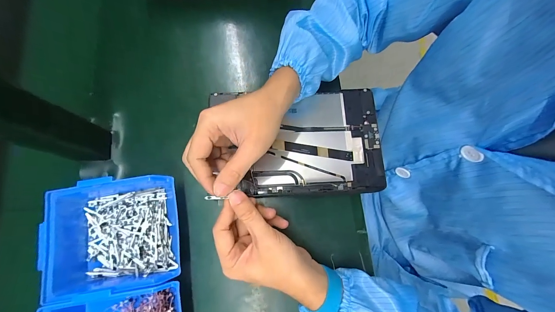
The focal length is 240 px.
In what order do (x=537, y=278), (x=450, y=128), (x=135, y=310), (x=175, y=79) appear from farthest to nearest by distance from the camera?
(x=175, y=79) → (x=135, y=310) → (x=450, y=128) → (x=537, y=278)

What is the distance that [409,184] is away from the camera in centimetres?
35.0

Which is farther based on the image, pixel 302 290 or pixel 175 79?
pixel 175 79

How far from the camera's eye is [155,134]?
1.240 ft

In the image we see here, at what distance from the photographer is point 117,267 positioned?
313 mm

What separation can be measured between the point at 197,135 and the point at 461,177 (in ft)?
0.905

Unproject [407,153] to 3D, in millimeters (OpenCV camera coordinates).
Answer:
(175, -3, 327)

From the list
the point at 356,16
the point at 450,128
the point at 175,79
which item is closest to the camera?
the point at 450,128

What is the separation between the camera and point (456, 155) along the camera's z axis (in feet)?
0.845

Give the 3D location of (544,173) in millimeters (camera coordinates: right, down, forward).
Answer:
(194, 13, 178)

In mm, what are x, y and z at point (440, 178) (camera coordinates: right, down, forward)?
(192, 26, 289)

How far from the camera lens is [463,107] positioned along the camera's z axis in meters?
0.262

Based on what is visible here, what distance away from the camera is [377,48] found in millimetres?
373

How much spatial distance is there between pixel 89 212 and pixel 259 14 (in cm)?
43.3

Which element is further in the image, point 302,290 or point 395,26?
point 395,26

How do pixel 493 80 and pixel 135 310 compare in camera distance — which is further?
pixel 135 310

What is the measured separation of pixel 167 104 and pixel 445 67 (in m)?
0.378

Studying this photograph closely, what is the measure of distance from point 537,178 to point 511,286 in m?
0.117

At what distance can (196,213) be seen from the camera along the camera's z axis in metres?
0.342

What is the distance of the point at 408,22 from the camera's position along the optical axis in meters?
0.298

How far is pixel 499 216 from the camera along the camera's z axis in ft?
0.735

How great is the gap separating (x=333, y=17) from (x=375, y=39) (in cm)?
7.5

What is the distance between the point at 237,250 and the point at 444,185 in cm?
24.7
